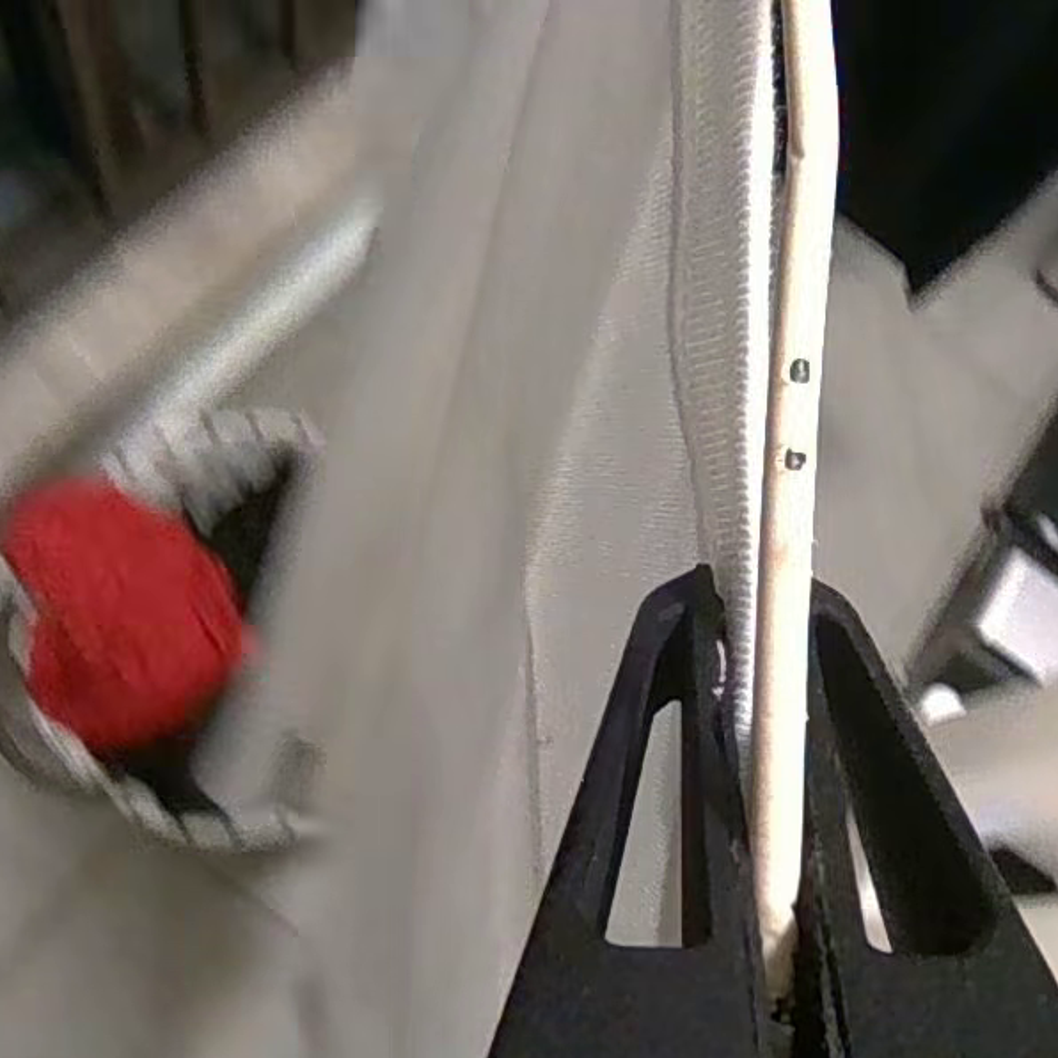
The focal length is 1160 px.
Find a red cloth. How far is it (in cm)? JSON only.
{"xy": [137, 627], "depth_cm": 91.5}
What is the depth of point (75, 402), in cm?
103.3
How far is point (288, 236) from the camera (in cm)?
116.1
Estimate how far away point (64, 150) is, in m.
1.001
